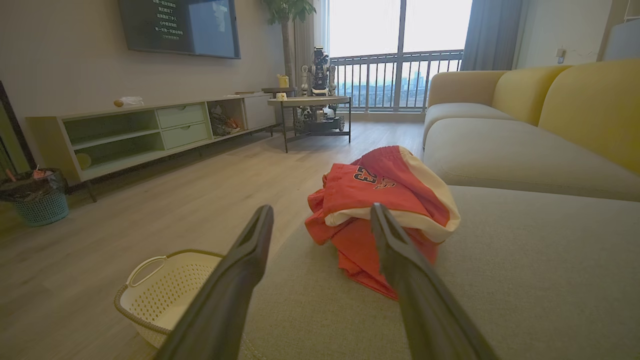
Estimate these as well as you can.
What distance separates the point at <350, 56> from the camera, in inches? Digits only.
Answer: 155.4
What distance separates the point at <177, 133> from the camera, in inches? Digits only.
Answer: 73.0
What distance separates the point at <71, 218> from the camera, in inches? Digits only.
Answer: 49.1
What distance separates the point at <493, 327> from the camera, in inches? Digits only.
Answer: 9.1
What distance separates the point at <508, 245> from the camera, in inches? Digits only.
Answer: 12.8
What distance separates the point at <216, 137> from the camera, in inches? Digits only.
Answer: 88.2
